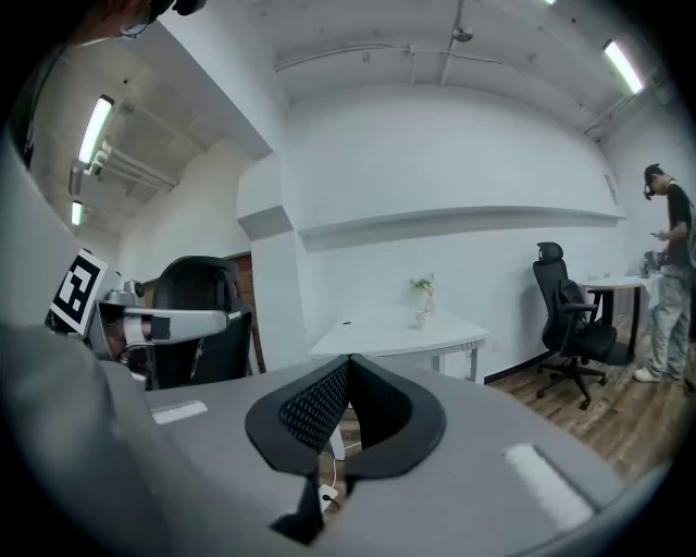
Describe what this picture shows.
A fisheye view past a black gripper shows a white-walled room with a small plant on a white table, black office chairs, a device with a black-and-white marker, and a person standing at the right.

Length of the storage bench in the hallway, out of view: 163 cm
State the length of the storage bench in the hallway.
The storage bench in the hallway is 163 cm long.

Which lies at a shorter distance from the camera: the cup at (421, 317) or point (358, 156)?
cup at (421, 317)

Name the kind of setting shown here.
An indoor office or workroom

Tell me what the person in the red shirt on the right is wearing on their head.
The shirt is black, not red; they're wearing a dark cap.

